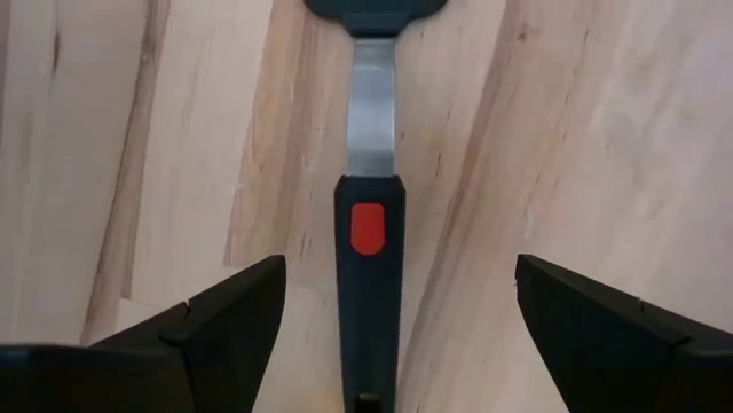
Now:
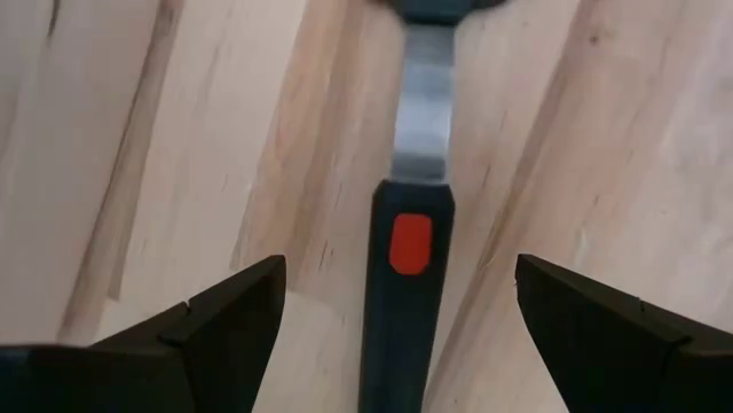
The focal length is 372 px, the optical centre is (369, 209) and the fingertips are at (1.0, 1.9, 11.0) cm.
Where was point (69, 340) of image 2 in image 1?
[91, 337]
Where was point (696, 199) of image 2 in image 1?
[627, 171]
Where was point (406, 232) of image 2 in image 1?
[362, 219]
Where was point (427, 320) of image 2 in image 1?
[392, 293]
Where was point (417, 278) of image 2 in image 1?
[377, 257]
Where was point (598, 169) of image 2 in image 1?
[537, 151]
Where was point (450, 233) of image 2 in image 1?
[404, 217]
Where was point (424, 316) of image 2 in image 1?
[389, 289]
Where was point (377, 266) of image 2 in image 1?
[343, 250]
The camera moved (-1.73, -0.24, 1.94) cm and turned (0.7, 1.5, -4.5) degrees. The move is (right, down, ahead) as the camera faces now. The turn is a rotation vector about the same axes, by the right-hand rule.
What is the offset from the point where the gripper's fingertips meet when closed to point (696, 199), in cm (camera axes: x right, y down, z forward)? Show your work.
Match in image 1: (627, 171)
Lens distortion: small
With the camera's turn undone = (627, 171) rotated by (-0.7, -1.5, 4.5) degrees = (615, 196)
Disparity in x = 615 - 696 = -81 px
Pixels from centre = 615 - 369 = 246 px
Depth = (focal length × move right - pixels from centre × move ahead) / disparity = (372 × (-1.73) - 246 × 1.94) / (-81) = (-643.56 - 477.24) / (-81) = -1120.8 / (-81) = 13.8 cm
Right of the camera ≈ 12.3 cm
Down from the camera ≈ -0.4 cm
Offset = (right, down, depth) - fingertips = (12.3, -0.4, 13.8) - (1.0, 1.9, 11.0) = (11.3, -2.3, 2.8) cm
If I closed now, would that point be between the fingertips? no
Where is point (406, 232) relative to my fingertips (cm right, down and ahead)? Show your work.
Match in image 1: (362, 219)
Lens distortion: small
With the camera's turn undone = (362, 219) rotated by (-0.7, -1.5, 4.5) degrees = (351, 223)
Disparity in x = 351 - 406 = -55 px
Pixels from centre = 351 - 369 = -18 px
Depth = (focal length × move right - pixels from centre × move ahead) / disparity = (372 × (-1.73) - (-18) × 1.94) / (-55) = (-643.56 - (-34.92)) / (-55) = -608.64 / (-55) = 11.1 cm
Right of the camera = (x - centre x) × depth / focal length = (406 - 369) × 11.1 / 372 = 1.1 cm
Down from the camera = (y - centre y) × depth / focal length = (232 - 209) × 11.1 / 372 = 0.7 cm
Offset = (right, down, depth) - fingertips = (1.1, 0.7, 11.1) - (1.0, 1.9, 11.0) = (0.1, -1.2, 0.1) cm
If I closed now, would that point be between the fingertips? maybe
